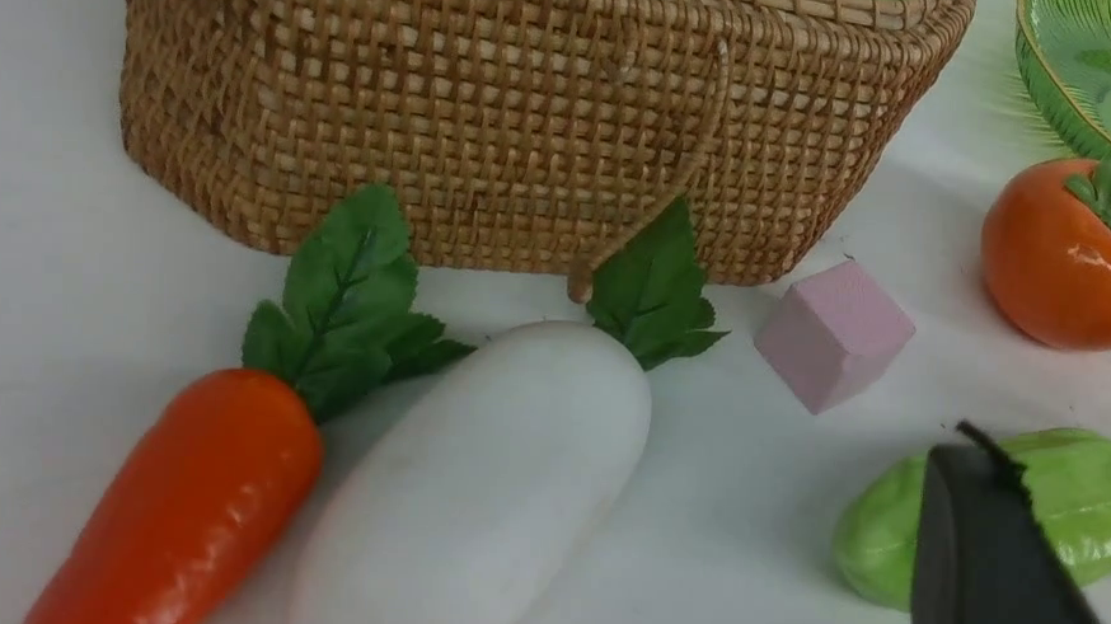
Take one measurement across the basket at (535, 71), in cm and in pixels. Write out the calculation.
True span: about 26.0 cm
Edges: (127, 31), (964, 31)
Span in the image = 964 - 127 = 837 px
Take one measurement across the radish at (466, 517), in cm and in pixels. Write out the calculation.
True span: about 5.5 cm
Edges: (377, 444), (549, 584)
Span in the image = sqrt((549 - 377)^2 + (584 - 444)^2) = 222 px
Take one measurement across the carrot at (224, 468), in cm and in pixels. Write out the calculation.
True span: about 4.0 cm
Edges: (161, 414), (289, 523)
Span in the image = sqrt((289 - 161)^2 + (523 - 414)^2) = 168 px
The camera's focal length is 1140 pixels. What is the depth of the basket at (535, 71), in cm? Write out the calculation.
Depth = focal length * true span / span in the image = 1140 * 26.0 / 837 = 35.4 cm
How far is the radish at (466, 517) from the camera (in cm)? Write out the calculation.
Depth = focal length * true span / span in the image = 1140 * 5.5 / 222 = 28.2 cm
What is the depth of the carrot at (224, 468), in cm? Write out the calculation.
Depth = focal length * true span / span in the image = 1140 * 4.0 / 168 = 27.1 cm
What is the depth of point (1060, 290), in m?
0.433
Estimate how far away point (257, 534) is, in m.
0.269
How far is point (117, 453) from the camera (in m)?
0.299
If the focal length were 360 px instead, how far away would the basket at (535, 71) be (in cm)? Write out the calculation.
Depth = focal length * true span / span in the image = 360 * 26.0 / 837 = 11.2 cm
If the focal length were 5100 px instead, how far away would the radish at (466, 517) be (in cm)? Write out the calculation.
Depth = focal length * true span / span in the image = 5100 * 5.5 / 222 = 126.4 cm
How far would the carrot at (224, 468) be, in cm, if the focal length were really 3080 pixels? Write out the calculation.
Depth = focal length * true span / span in the image = 3080 * 4.0 / 168 = 73.3 cm
